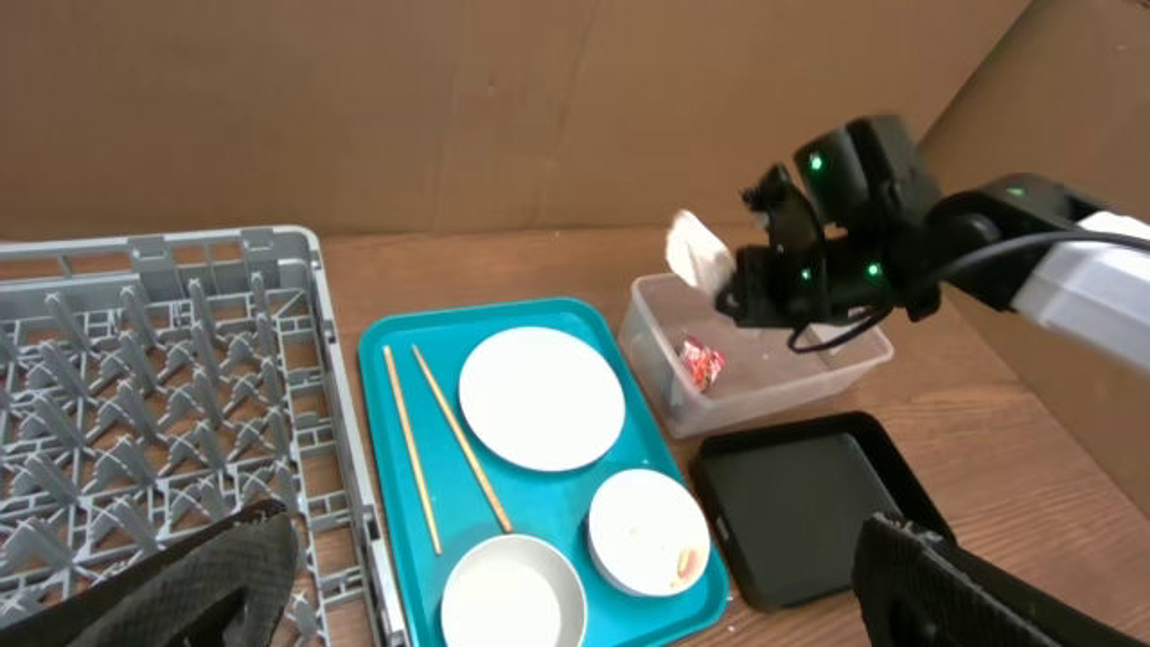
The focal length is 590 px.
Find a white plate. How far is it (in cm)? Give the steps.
Location: (541, 392)
Opposite edges: (460, 398), (624, 398)
Apparent size = 624 - 460 = 164 px
Real size ≈ 18.5 cm
Depth = focal length · real size / apparent size = 590 · 18.5 / 164 = 66.6 cm
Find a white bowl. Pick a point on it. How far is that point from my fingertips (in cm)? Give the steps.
Where the fingertips would meet: at (570, 531), depth ≈ 9.5 cm
White bowl: at (513, 592), depth ≈ 51.5 cm
Ahead = object depth - fingertip depth = 51.5 - 9.5 = 42.0 cm
Right of the fingertips ≈ -5.6 cm
Down from the fingertips ≈ 20.3 cm
Total distance = √(ahead² + right² + down²) = √(42.0² + (-5.6)² + 20.3²) = 47.0 cm
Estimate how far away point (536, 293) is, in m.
0.774
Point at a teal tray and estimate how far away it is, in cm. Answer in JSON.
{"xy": [545, 500], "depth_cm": 59.0}
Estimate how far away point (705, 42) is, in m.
0.693
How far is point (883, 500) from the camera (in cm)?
70.7
